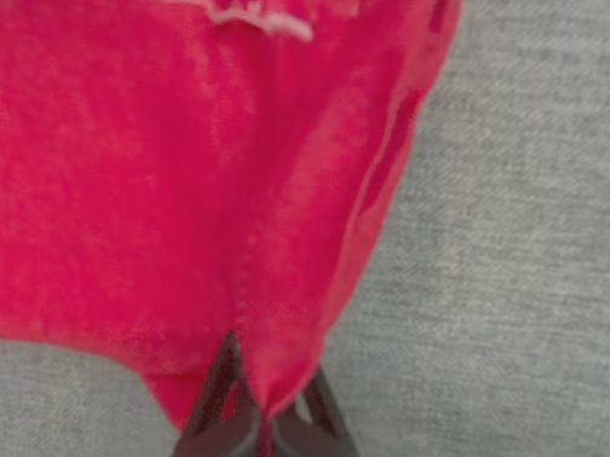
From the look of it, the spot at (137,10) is ten centimetres from the camera.
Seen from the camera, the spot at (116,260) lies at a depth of eleven centimetres.
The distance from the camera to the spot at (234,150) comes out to ten centimetres.
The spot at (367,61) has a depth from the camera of nine centimetres.
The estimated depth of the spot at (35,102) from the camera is ten centimetres.
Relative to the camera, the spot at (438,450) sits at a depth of eleven centimetres.
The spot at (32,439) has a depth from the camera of twelve centimetres.
